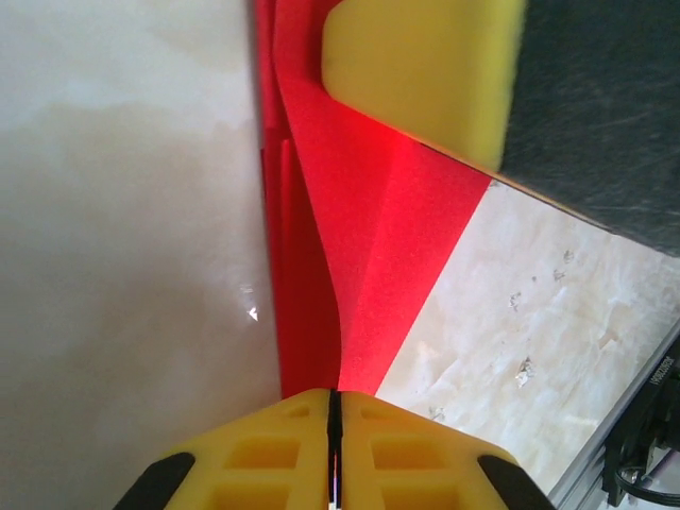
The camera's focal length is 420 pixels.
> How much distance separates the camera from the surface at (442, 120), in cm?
Approximately 6.3 cm.
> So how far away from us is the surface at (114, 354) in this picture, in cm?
Approximately 7.4 cm.
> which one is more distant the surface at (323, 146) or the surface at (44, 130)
The surface at (323, 146).
